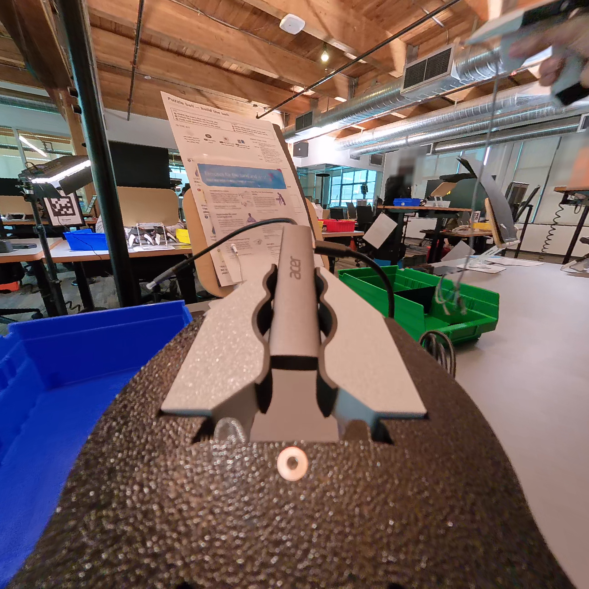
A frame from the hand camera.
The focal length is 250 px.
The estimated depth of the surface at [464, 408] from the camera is 0.2 feet.
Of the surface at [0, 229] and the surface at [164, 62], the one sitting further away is the surface at [164, 62].
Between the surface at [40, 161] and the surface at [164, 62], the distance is 10.2 feet.
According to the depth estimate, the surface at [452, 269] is 4.0 feet from the camera.
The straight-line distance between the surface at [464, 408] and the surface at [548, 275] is 5.2 feet.
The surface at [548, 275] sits 3.8 feet from the camera.
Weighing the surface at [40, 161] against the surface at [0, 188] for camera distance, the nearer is the surface at [0, 188].
